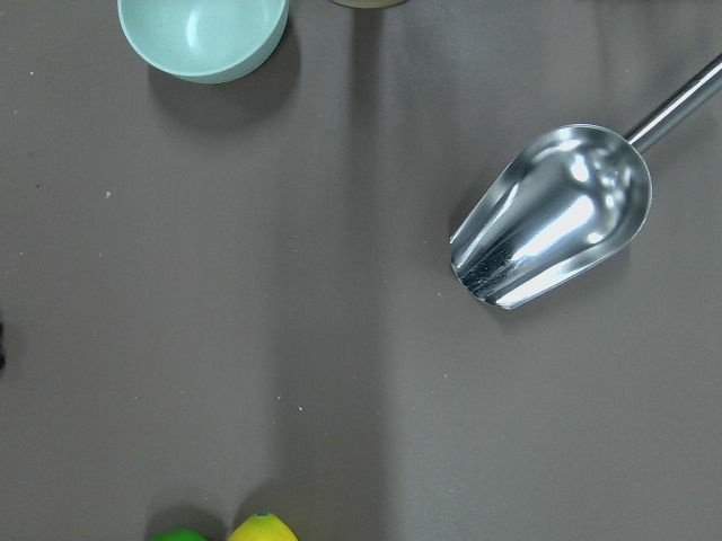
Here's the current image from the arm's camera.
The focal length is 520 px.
depth to the spot at pixel (298, 100) (centimetres): 44
the spot at pixel (230, 360) depth from viewpoint (centimetres): 43
estimated 3D distance, the spot at pixel (293, 131) to the spot at pixel (679, 353) (centimetres): 35
